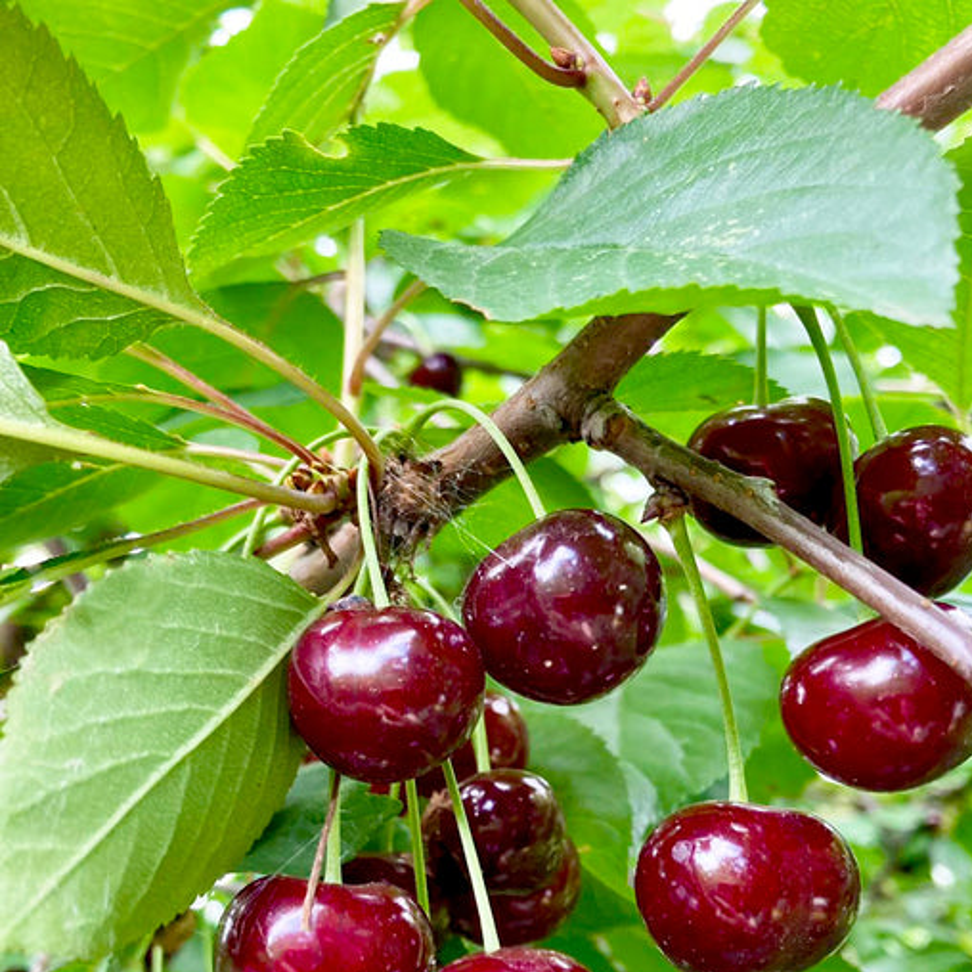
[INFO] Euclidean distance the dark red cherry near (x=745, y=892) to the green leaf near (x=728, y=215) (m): 0.067
